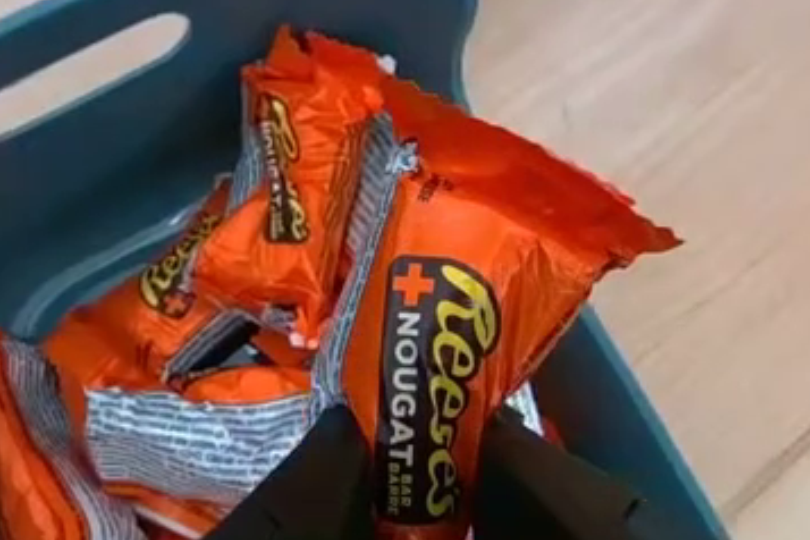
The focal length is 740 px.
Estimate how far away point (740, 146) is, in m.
0.225
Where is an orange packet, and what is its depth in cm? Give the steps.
Pixel: (271, 255)
Opposite edges: (256, 317), (324, 39)
Size in pixels = sqrt((324 - 256)^2 + (317 - 39)^2) = 286 px
Real size ≈ 6.2 cm
Depth = focal length * real size / size in pixels = 740 * 6.2 / 286 = 16.0 cm
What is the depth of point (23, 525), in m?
0.149
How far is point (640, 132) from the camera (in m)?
0.221
